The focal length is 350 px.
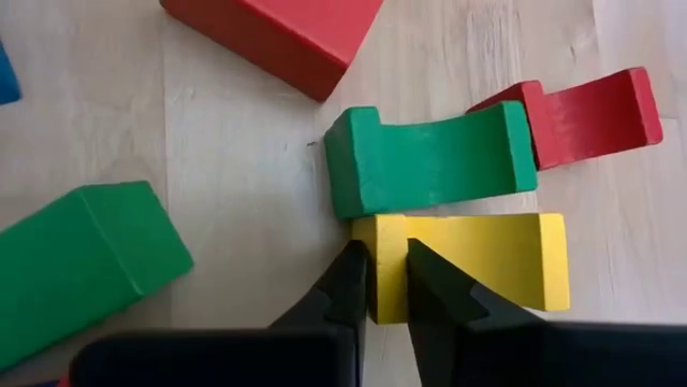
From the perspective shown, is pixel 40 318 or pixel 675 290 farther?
pixel 675 290

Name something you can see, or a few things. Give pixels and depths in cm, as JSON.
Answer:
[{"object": "big red block", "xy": [284, 33], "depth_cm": 9.4}, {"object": "yellow arch", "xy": [386, 242], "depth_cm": 9.2}, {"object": "green bar", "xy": [81, 263], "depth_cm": 7.9}, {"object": "green arch", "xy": [429, 161], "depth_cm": 11.3}, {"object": "red arch", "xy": [585, 112], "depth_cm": 13.6}]

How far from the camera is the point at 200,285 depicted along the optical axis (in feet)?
0.343

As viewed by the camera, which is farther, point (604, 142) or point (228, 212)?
point (604, 142)

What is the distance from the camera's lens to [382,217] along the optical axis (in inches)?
3.65

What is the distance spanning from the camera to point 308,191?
0.117 metres

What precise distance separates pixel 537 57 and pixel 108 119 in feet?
0.550

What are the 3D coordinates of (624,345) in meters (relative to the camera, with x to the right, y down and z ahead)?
(0.028, 0.015, 0.034)

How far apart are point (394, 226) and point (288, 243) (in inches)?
1.51

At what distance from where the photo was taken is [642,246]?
0.158m

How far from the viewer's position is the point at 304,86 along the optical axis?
0.115 m

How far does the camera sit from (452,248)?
0.355 feet

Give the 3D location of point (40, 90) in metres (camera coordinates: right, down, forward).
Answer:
(-0.087, -0.030, 0.098)

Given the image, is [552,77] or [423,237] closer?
[423,237]

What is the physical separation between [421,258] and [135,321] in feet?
0.273

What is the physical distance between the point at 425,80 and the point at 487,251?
69 mm

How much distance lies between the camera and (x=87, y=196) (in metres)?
0.079

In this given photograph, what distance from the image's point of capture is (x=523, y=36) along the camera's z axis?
151 millimetres
